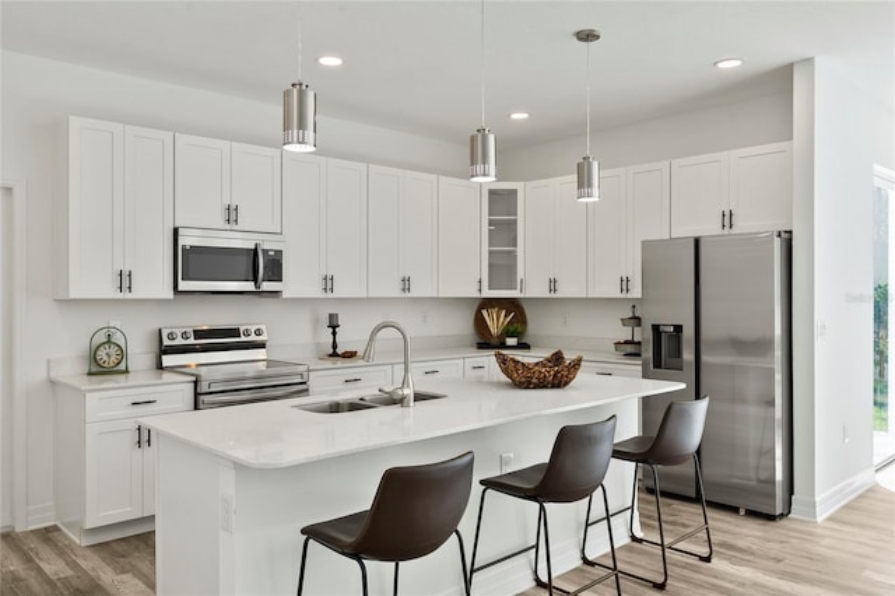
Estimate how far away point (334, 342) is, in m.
5.24
